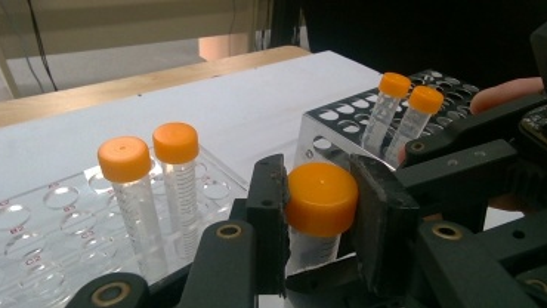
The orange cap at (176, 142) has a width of 0.8 in.
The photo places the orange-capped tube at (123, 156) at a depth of 5.4 in.
